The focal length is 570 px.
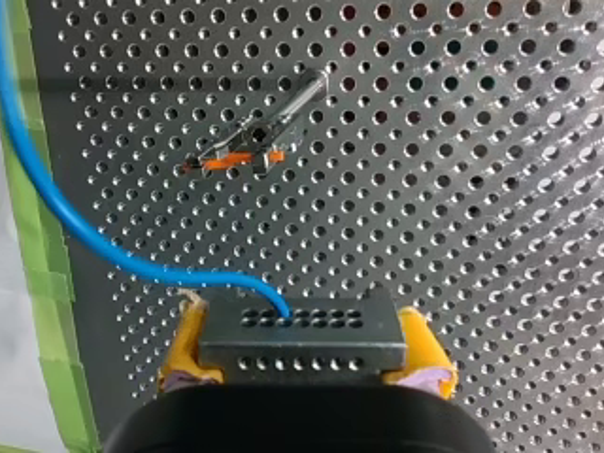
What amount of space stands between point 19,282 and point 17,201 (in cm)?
7.8

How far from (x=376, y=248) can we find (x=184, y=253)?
0.476 feet

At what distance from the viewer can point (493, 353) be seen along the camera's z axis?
401 millimetres

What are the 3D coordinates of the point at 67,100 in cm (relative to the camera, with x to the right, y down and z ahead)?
(-16.3, -8.7, 39.7)

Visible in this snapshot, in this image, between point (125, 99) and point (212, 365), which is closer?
point (212, 365)

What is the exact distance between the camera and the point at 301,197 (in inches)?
15.21

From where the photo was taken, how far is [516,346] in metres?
0.396

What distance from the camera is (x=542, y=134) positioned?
337mm

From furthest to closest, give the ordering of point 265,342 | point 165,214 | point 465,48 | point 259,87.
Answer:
point 165,214
point 259,87
point 465,48
point 265,342

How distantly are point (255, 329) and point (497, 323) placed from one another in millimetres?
320

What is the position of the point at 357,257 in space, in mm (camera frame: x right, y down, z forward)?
(39, 22, 395)

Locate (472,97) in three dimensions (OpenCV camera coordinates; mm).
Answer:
(100, -75, 337)

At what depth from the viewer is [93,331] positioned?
479mm

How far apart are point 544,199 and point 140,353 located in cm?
33.5

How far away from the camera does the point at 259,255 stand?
41.2 cm

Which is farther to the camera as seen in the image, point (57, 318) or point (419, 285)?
point (57, 318)

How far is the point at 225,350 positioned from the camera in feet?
0.357

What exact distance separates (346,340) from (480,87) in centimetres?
26.5

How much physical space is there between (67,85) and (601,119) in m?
0.339

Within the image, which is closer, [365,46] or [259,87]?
[365,46]

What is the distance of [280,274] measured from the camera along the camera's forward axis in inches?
16.32

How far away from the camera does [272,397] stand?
0.085 meters

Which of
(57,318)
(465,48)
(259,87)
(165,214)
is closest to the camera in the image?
(465,48)
